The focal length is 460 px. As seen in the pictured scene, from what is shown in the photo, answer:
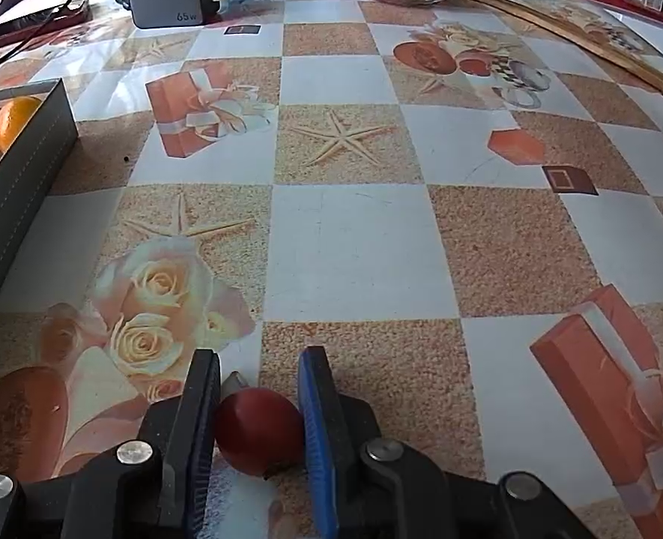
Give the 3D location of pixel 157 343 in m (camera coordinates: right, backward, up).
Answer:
(-0.053, -0.134, -0.023)

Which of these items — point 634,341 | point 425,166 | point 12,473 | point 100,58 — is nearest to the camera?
point 12,473

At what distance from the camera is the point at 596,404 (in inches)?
4.93

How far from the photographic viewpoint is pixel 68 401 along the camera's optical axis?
118mm

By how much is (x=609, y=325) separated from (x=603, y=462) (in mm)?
51

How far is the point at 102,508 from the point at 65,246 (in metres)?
0.130

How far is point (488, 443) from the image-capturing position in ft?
0.388

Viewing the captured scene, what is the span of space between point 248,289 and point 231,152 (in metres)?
0.079

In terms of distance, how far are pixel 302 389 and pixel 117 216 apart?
111 millimetres

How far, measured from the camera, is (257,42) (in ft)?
0.941

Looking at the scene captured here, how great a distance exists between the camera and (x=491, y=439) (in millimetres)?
119

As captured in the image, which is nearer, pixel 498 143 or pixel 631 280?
pixel 631 280

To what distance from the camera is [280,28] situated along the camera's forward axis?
1.004 ft

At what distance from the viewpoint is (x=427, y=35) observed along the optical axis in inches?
12.06

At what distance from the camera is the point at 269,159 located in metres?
0.196

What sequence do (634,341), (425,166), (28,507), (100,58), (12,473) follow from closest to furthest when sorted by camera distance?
(28,507)
(12,473)
(634,341)
(425,166)
(100,58)

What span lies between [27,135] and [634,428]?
0.255m

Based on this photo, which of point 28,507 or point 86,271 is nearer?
point 28,507

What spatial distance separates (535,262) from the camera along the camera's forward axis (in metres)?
0.163

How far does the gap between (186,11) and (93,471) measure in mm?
345

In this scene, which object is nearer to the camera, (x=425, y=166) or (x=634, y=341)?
(x=634, y=341)

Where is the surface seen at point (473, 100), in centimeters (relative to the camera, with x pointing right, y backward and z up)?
(8.3, -24.0, 9.3)

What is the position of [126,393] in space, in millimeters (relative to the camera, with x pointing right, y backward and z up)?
(-59, -122, -37)
